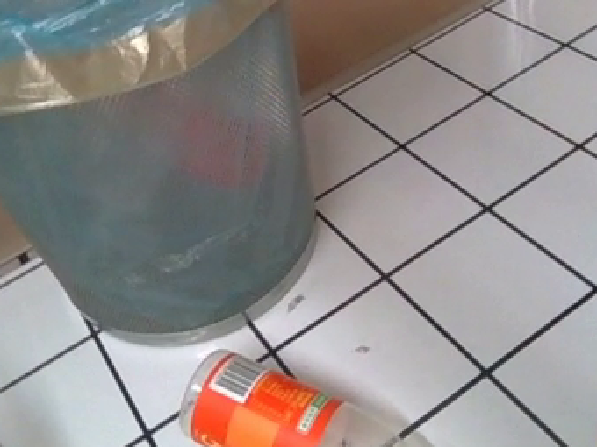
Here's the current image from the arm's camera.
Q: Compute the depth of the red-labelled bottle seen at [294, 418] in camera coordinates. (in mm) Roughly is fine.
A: Around 391 millimeters.
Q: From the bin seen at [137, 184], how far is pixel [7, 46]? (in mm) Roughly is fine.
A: approx 118 millimeters
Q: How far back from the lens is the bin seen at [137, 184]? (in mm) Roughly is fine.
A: 379 millimeters from the camera.
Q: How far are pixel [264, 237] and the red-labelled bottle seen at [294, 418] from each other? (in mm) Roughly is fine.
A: I get 126 millimeters.
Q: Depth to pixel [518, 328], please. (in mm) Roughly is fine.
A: The camera is 475 millimeters from pixel [518, 328].
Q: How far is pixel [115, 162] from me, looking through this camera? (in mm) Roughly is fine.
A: Its depth is about 363 millimeters.
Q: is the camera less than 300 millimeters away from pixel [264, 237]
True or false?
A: false
